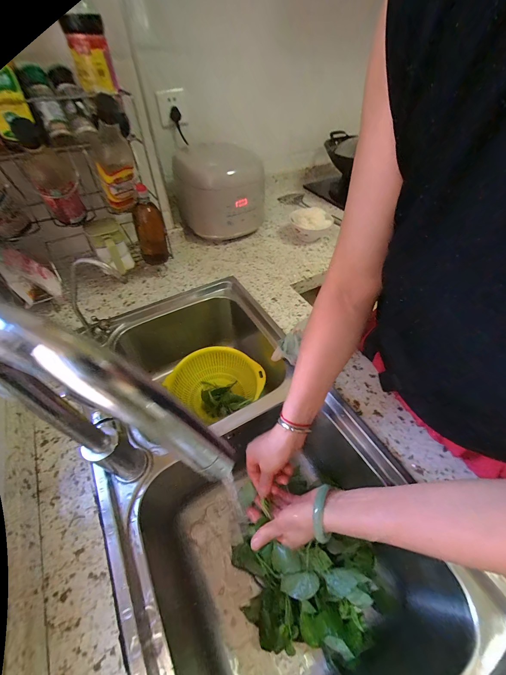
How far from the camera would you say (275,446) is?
0.386 metres

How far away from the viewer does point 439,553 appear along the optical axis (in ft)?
0.843

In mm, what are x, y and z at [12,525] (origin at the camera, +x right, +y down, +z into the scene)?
(-289, 226, 317)

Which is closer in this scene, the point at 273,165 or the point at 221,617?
the point at 221,617

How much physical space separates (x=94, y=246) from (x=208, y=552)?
66.7 centimetres

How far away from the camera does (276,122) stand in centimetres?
99.7

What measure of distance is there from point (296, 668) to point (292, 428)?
369 millimetres

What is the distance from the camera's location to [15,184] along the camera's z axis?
19.35 inches

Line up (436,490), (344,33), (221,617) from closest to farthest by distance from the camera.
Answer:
(436,490) → (221,617) → (344,33)

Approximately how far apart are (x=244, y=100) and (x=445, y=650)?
4.476 feet

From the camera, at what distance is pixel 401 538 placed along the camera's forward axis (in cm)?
27.8

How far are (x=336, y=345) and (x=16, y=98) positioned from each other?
612mm

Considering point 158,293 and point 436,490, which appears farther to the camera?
point 158,293

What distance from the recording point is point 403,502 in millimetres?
290

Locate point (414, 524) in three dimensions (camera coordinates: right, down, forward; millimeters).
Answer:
(167, 192, 271)

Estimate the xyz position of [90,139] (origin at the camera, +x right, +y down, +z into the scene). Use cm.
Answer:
(-29.4, -35.7, 47.7)

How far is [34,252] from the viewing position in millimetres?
603

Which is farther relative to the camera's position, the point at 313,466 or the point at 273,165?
the point at 273,165

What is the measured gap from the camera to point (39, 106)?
1.392 ft

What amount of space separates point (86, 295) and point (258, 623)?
2.391ft

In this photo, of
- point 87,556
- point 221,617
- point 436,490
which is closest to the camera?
point 436,490

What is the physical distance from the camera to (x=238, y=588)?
1.527ft

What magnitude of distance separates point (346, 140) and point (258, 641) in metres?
1.349
